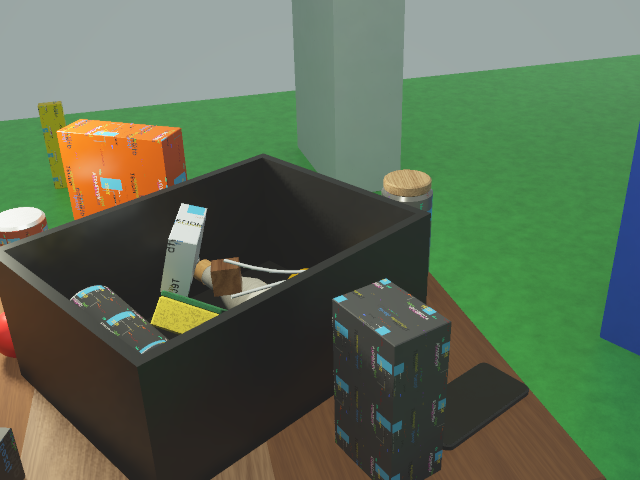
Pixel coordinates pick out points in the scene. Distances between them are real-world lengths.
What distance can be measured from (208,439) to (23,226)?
0.468 m

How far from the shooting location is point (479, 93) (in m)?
5.140

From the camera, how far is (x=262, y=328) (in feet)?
2.285

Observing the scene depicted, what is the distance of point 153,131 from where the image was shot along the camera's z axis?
1.028m

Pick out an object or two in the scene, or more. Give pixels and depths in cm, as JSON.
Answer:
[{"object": "sponge", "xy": [181, 313], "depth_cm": 73.4}]

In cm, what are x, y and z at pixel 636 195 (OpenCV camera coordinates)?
(97.6, -13.7, 221.9)

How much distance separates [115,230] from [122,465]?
0.296 m

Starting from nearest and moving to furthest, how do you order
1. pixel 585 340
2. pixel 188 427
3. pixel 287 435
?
pixel 188 427 → pixel 287 435 → pixel 585 340

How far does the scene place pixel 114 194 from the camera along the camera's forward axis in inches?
41.68

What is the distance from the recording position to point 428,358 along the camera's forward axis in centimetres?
63.5

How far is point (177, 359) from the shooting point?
2.063 ft

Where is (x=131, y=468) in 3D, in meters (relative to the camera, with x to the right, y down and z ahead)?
(-0.183, 0.221, 0.698)

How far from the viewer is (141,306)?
37.41 inches

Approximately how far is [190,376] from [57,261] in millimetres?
288

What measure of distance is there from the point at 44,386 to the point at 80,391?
0.111 m

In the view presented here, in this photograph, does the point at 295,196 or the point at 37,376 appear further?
the point at 295,196

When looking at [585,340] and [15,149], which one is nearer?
[585,340]

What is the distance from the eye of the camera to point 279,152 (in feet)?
13.730
